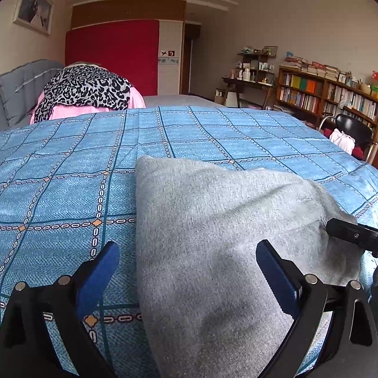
camera range to the point at x=193, y=266:
4.9 in.
camera depth of the blue patterned bedspread @ x=59, y=175:
11.3 in.
the grey pants @ x=218, y=233 z-depth:
5.5 in.
distance from camera to the point at x=205, y=145:
17.7 in.
camera range to the point at x=151, y=70:
113.2 in.
the point at x=298, y=131 depth (from camera):
25.8 in.
